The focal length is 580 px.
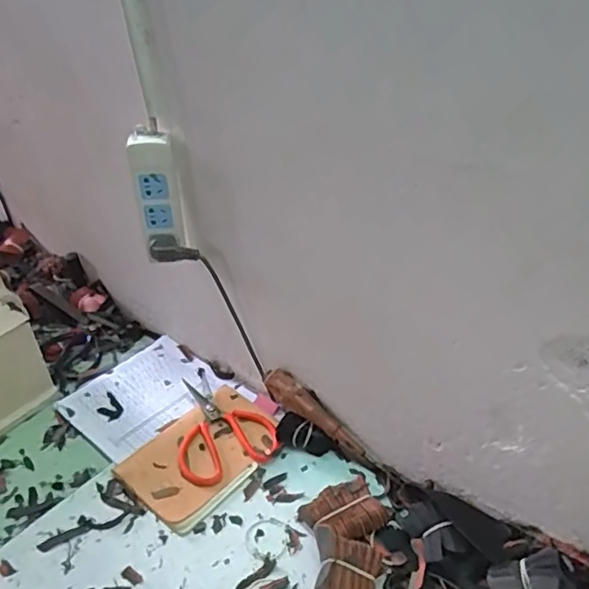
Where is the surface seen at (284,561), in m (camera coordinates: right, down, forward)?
(-0.011, 0.301, 0.646)

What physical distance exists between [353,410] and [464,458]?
14.9 cm

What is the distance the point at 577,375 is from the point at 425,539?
10.36 inches

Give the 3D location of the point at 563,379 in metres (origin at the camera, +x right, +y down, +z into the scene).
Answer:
(0.232, 0.073, 0.500)

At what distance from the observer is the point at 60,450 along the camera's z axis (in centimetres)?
79.4

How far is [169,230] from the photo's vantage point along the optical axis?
0.735m

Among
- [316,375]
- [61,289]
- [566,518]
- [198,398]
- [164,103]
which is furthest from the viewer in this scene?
[61,289]

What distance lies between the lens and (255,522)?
2.259 ft

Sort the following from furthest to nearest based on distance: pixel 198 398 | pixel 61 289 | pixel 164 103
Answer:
pixel 61 289 → pixel 198 398 → pixel 164 103

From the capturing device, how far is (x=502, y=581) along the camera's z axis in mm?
565

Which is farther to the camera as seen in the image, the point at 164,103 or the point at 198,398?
the point at 198,398

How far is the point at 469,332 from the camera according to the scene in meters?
0.538

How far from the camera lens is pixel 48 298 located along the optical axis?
40.06 inches

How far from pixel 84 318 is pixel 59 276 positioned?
0.408 ft

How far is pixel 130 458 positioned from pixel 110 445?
0.057 meters

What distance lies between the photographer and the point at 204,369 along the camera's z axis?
905mm

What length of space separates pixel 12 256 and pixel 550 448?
100.1 cm

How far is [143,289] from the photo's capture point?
0.997 m

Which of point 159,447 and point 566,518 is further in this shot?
point 159,447

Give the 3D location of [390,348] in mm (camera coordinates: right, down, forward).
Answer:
(108, 61, 649)

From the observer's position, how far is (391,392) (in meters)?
0.673

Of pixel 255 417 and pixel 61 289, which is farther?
pixel 61 289

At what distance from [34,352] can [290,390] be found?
1.249 feet
